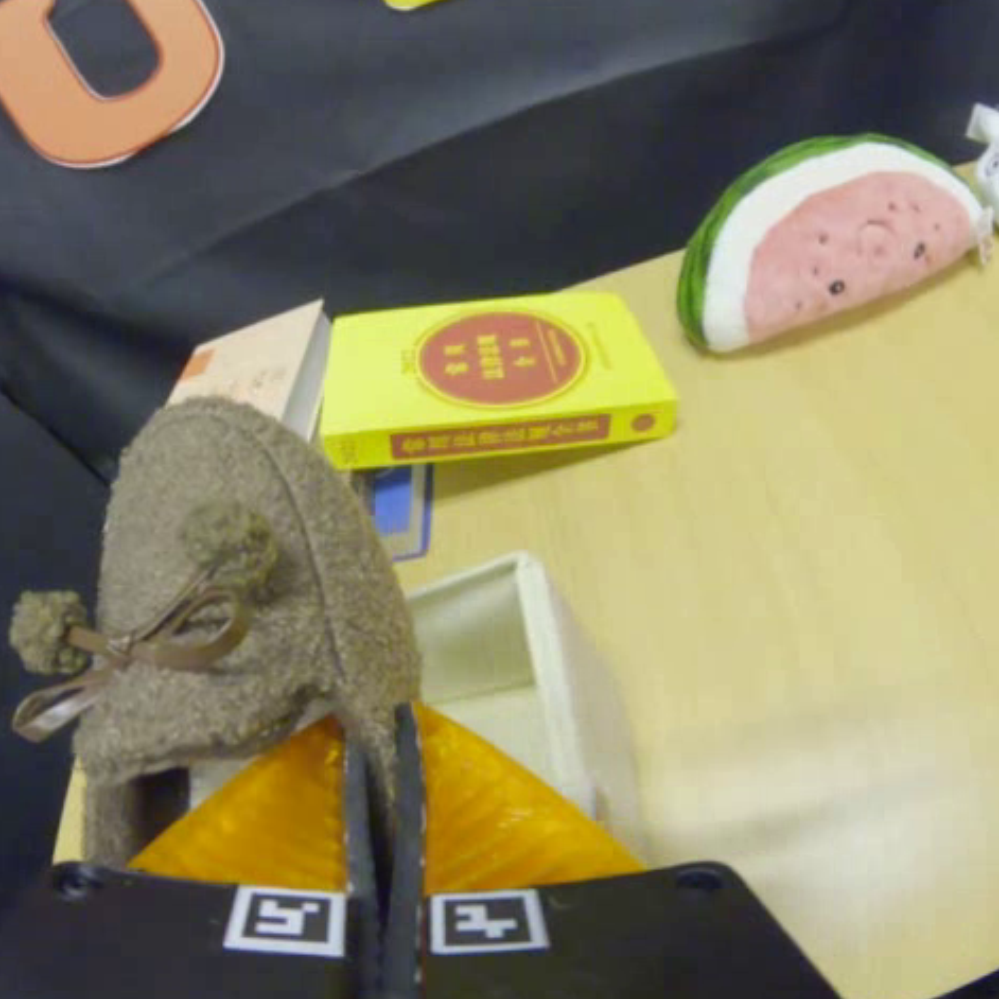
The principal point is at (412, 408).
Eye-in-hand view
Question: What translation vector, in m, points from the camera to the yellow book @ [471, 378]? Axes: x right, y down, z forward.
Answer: 0.046, -0.025, 0.529

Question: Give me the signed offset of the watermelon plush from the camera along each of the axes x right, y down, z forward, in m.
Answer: 0.350, -0.172, 0.446

